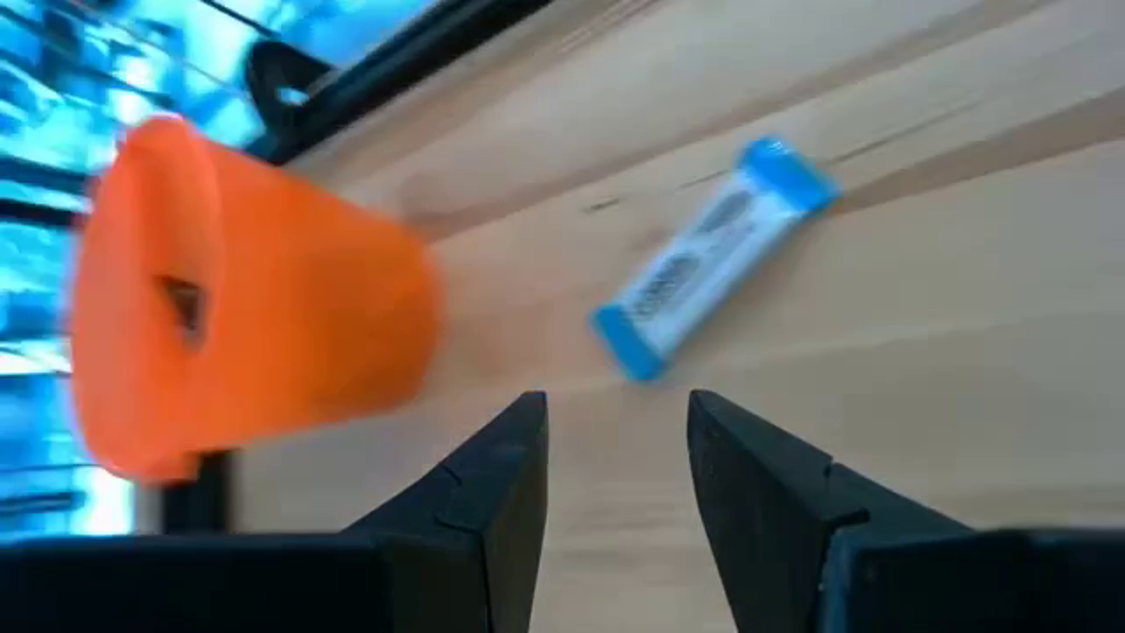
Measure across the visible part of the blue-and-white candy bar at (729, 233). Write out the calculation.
Real span ≈ 9.8 cm
Opposite edges: (612, 351), (804, 160)
Span in pixels = sqrt((804 - 612)^2 + (351 - 160)^2) = 271 px
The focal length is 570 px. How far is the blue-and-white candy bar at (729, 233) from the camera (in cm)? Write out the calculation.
Depth = focal length * real span / span in pixels = 570 * 9.8 / 271 = 20.6 cm
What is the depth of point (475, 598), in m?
0.055
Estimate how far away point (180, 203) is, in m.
0.283
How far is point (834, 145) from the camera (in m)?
0.195
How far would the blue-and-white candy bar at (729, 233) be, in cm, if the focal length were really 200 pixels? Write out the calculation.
Depth = focal length * real span / span in pixels = 200 * 9.8 / 271 = 7.2 cm
